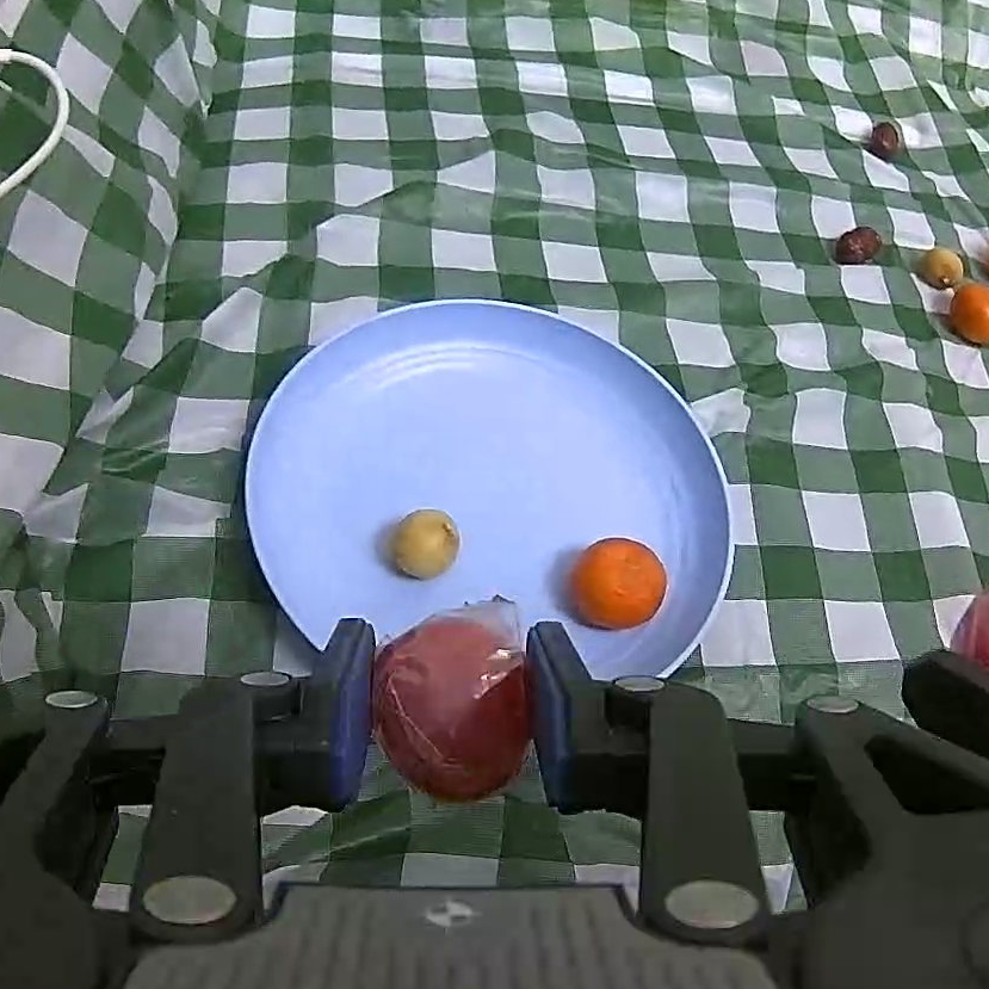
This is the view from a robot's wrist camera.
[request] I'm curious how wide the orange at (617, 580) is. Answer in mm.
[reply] 38 mm
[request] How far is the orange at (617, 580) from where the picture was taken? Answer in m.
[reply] 0.331 m
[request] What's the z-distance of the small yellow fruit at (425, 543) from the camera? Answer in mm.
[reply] 334 mm
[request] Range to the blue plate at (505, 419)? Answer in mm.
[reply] 394 mm
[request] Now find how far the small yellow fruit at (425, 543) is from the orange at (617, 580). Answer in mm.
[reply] 75 mm
